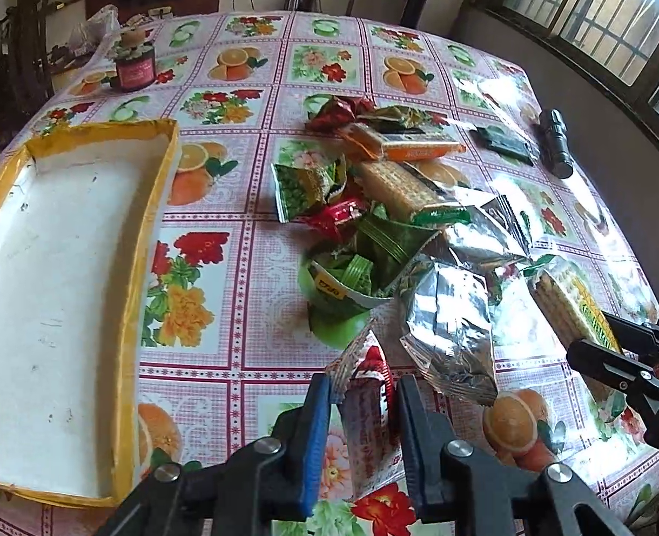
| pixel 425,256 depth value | 22 centimetres |
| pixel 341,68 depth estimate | 41 centimetres |
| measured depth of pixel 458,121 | 40 centimetres |
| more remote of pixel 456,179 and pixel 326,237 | pixel 456,179 |
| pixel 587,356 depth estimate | 13 centimetres |
